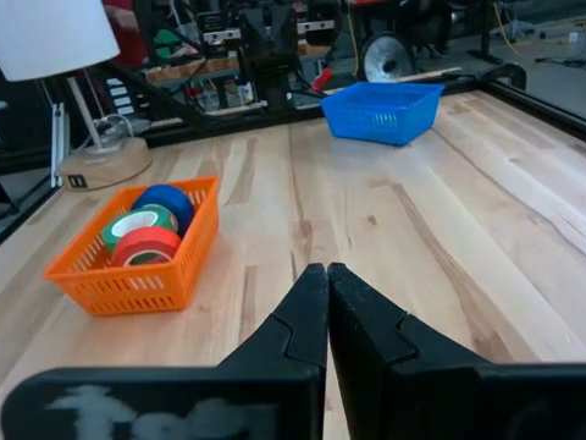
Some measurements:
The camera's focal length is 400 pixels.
Query: Tell me how far it is between the surface at (x=377, y=297) and the surface at (x=233, y=270). Measure in m.
Result: Around 0.292 m, point to point.
Query: The surface at (x=377, y=297) vs the surface at (x=72, y=350): is the first one nearer the camera?
Result: yes
Query: For this image, determine the depth of the surface at (x=370, y=345). Measure in m.
Result: Its depth is about 0.069 m.
Query: If I'm looking through this camera, how far away is the surface at (x=233, y=270)? Measure in m.
Result: 0.366 m.
Query: How far does the surface at (x=149, y=136) lie from the point of view of this shot? Measure in m.
Result: Approximately 0.723 m.
Query: How far from the camera would you say the surface at (x=132, y=302) is? Measure in m.
Result: Estimated at 0.320 m.
Query: How distant is the surface at (x=132, y=302) from the surface at (x=72, y=350)? Measure in m.
Result: That's roughly 0.057 m.
